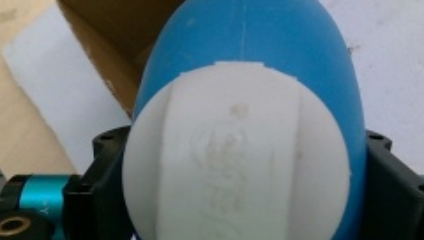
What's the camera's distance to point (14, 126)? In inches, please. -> 17.5
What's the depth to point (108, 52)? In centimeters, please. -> 31.0
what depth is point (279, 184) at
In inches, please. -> 2.5
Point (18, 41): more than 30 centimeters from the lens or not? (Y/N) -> Y
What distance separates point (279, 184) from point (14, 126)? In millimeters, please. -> 453
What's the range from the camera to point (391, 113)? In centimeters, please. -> 37.5
